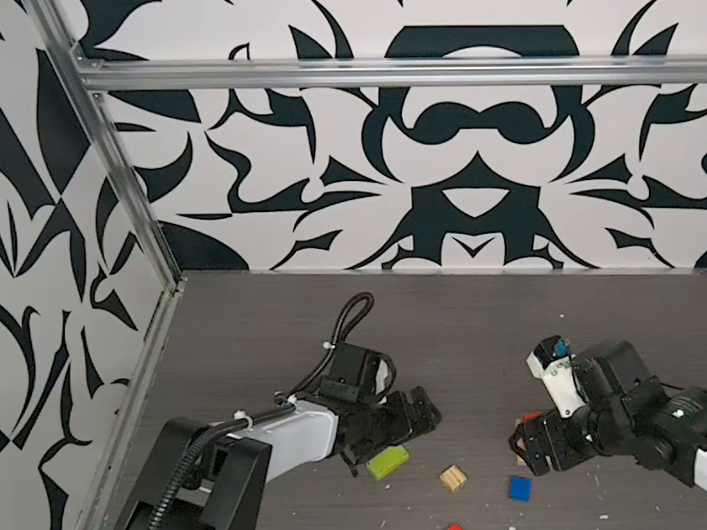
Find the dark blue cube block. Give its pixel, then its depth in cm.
(523, 489), 94.9 cm
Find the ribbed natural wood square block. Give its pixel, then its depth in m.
(452, 477), 0.949 m
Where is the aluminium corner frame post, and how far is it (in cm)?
(150, 220), 116.7 cm
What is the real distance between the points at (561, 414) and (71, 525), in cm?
75.7
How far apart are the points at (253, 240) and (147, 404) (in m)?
0.356
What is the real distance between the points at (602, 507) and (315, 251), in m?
0.712
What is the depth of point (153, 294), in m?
1.267
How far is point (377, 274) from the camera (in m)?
1.264
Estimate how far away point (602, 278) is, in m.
1.268
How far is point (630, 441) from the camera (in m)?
0.601
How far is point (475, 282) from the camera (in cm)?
125.4
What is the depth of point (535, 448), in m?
0.733
